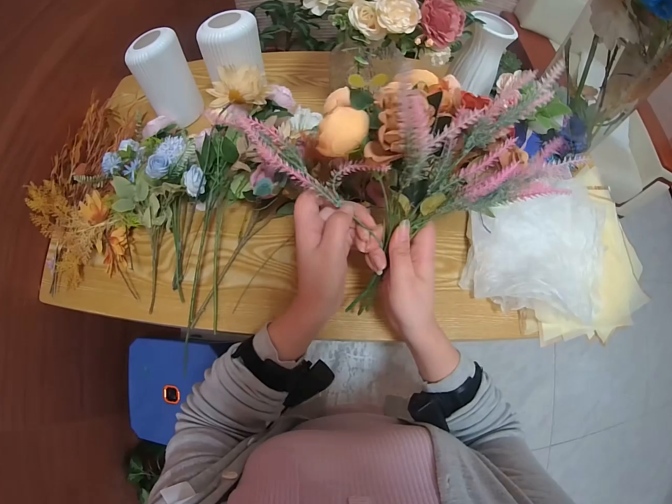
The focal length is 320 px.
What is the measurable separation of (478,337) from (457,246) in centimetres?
14.4

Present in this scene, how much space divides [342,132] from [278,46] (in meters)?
1.511

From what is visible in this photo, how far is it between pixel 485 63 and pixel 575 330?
1.517 feet

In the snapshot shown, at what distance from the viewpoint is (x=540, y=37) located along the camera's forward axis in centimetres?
102.9

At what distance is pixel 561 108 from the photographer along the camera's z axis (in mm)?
380

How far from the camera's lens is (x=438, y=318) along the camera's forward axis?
0.431m

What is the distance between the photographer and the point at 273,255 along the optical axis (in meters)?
0.457

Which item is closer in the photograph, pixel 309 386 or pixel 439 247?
pixel 309 386

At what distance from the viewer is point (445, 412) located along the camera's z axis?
1.100 feet

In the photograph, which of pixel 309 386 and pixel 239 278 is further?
pixel 239 278

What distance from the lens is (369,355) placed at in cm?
56.4

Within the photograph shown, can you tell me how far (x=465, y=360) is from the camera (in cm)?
34.3

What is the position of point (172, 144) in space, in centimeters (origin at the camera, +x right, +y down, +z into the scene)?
(-24.7, -16.2, 41.3)

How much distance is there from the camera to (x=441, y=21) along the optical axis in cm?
28.5

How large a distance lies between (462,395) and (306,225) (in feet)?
0.868

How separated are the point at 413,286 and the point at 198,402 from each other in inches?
10.92

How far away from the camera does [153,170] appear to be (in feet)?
1.258

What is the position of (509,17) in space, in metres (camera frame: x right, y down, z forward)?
(0.844, -1.204, 1.092)

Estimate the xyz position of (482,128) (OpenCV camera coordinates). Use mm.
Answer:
(113, -98, 216)

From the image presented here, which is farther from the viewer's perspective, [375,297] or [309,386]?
[375,297]

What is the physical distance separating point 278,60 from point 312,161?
14.46 inches
